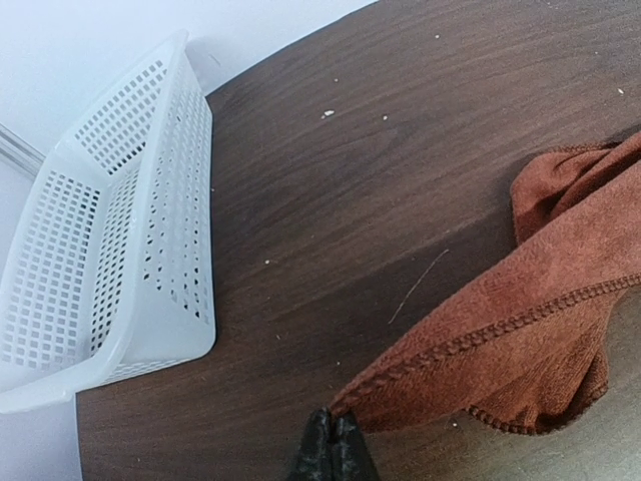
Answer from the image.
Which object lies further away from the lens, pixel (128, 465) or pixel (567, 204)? pixel (128, 465)
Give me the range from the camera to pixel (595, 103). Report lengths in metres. 0.181 metres
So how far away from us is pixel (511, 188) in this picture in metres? 0.175 metres
